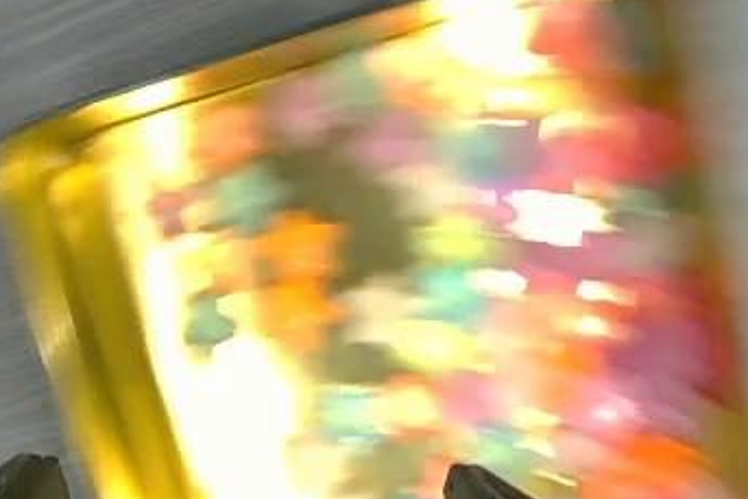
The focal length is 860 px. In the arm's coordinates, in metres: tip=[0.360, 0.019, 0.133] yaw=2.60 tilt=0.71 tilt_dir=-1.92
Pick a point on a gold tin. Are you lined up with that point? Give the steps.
Gold tin: at (387, 245)
Spot straight below the gripper: (314, 359)
Offset right in the picture ≈ 0.021 m
Offset up in the picture ≈ 0.035 m
Picture right, in the arm's axes = (cos(yaw), sin(yaw)) = (cos(2.60), sin(2.60)) = (-0.857, 0.516)
Picture up, in the arm's axes = (-sin(yaw), cos(yaw)) = (-0.516, -0.857)
Move = offset right × picture right + offset up × picture up = 0.021 × (-0.857, 0.516) + 0.035 × (-0.516, -0.857) = (-0.036, -0.019) m
New position = tip + move = (0.360, 0.019) + (-0.036, -0.019) = (0.324, 0.000) m
Distance to move = √((-0.036)² + (-0.019)²) = 0.041 m
Lined up (within 0.02 m)? 0.041 ≥ 0.02, so no
